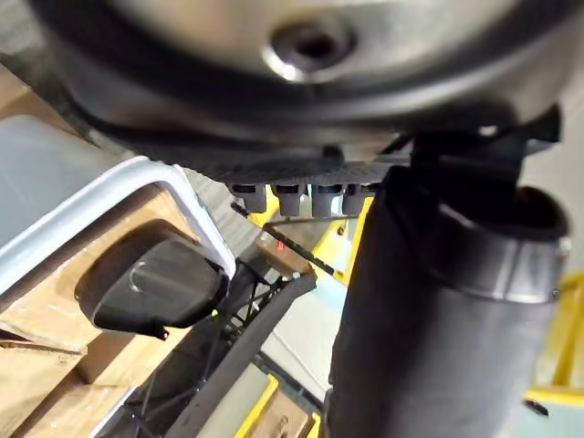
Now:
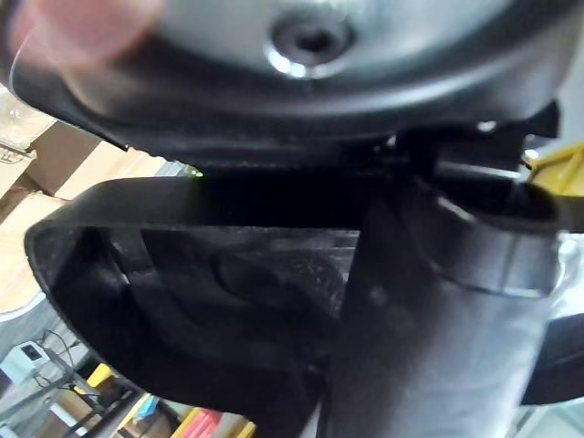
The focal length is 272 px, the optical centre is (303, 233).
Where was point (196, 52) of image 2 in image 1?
on the gripper
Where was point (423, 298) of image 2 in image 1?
on the gripper
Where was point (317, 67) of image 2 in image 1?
moved
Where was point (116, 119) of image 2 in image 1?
on the gripper
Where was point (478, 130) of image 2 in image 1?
on the gripper
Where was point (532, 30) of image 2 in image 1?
on the gripper
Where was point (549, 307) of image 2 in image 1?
on the gripper
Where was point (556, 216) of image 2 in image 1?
on the gripper
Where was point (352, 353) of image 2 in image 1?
on the gripper
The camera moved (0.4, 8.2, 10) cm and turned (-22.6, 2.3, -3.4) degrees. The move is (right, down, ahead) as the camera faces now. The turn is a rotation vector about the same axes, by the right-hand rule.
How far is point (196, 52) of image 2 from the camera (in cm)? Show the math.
Match in image 1: it moves with the camera, so can't triangulate
Depth ~ 4.7 cm
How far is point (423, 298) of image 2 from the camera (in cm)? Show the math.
Match in image 1: it moves with the camera, so can't triangulate
Depth ~ 5.5 cm
